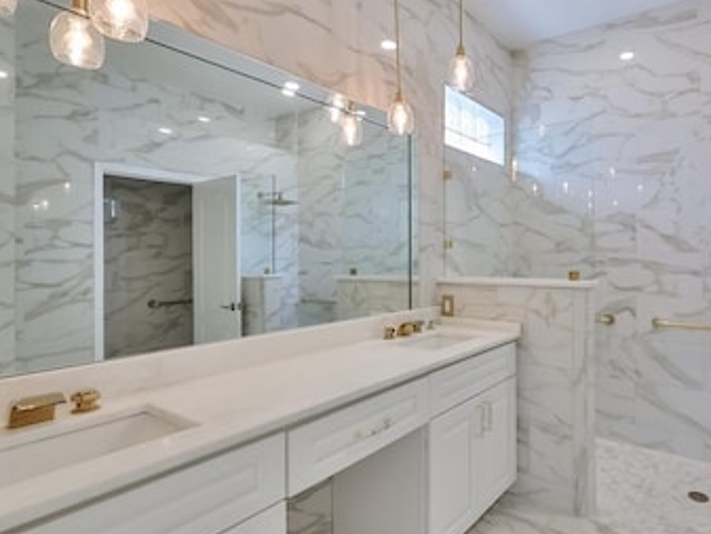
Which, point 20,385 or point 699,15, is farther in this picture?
point 699,15

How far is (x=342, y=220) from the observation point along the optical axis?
2.24m

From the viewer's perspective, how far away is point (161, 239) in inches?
67.9

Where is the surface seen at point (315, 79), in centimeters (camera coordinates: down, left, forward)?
(-84, 13, 203)

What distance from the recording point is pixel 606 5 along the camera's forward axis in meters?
2.54

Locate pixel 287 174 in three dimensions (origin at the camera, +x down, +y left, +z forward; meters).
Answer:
(-0.40, 0.23, 2.01)

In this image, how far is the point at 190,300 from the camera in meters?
1.76

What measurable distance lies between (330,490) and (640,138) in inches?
112

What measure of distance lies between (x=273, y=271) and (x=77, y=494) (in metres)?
1.11

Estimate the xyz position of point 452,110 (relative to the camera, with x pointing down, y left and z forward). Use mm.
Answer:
(-1036, -684, 2796)

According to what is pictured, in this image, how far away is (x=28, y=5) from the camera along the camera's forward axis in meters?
1.42

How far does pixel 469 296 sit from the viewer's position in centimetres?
246

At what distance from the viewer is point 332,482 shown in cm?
214

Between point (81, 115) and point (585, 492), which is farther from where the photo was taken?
point (585, 492)

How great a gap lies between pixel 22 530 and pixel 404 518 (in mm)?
1266

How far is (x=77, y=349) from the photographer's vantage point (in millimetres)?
1528

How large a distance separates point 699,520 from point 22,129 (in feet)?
10.1

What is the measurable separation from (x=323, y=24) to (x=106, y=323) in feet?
4.82

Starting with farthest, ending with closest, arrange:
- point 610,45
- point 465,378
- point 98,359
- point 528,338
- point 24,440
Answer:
1. point 610,45
2. point 528,338
3. point 465,378
4. point 98,359
5. point 24,440

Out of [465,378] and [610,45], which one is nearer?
[465,378]

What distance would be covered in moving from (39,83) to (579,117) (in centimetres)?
297

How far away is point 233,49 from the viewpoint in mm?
1765

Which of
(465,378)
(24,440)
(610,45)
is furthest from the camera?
(610,45)
